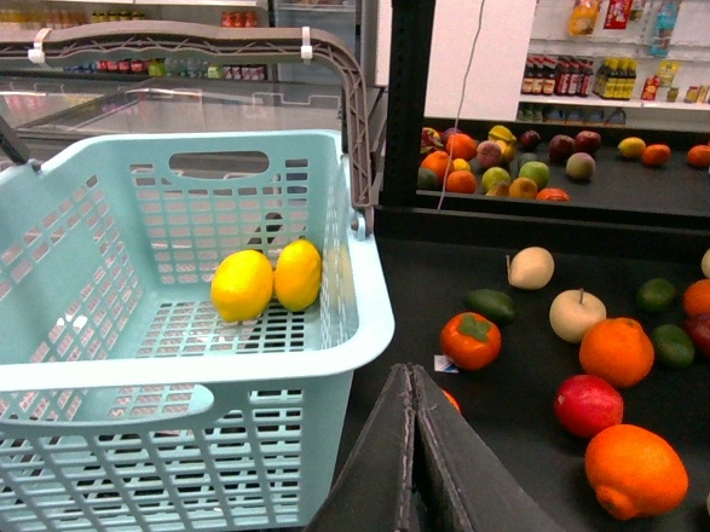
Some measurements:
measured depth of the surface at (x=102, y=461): 0.26 m.
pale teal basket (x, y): (x=340, y=348)
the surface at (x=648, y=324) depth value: 0.81 m.
